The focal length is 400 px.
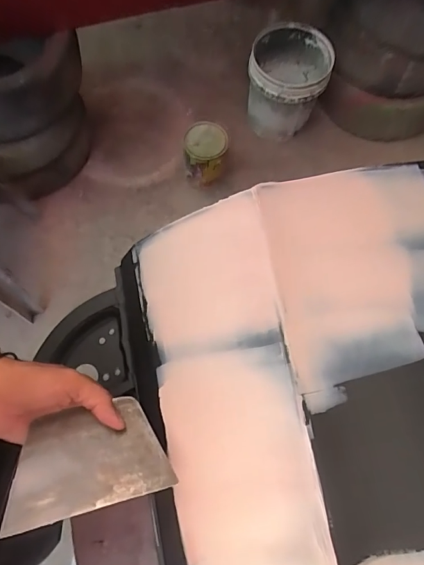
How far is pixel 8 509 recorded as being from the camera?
333 millimetres

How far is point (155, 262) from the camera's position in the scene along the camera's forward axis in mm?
466

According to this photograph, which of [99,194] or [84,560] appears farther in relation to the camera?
[99,194]

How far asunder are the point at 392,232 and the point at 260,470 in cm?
29.5

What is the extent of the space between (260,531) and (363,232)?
324 millimetres

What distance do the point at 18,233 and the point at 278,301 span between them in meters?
1.323

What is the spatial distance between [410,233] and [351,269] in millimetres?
89

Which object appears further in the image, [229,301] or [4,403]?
[229,301]

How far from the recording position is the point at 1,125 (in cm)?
109.7

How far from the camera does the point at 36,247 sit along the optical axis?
1499 millimetres

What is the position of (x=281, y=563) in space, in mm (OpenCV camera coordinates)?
(62, 251, 353)

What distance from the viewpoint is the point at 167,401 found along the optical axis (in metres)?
0.424

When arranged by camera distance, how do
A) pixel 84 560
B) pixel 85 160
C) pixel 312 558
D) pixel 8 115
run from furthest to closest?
pixel 85 160 > pixel 8 115 > pixel 84 560 > pixel 312 558

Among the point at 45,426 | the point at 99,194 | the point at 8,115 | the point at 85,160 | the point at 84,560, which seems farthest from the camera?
the point at 99,194

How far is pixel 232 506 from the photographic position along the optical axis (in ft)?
1.249

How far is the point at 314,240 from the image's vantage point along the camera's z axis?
43.6cm

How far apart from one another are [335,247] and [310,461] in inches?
8.71

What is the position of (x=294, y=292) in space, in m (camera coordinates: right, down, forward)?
(0.089, 0.011, 0.429)

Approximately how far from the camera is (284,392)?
1.298 ft

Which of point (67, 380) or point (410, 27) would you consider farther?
point (410, 27)

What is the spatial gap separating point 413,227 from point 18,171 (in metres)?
1.282

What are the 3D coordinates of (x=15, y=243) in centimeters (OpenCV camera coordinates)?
(-72.9, -14.5, 147.9)

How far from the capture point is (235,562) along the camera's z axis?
364 mm
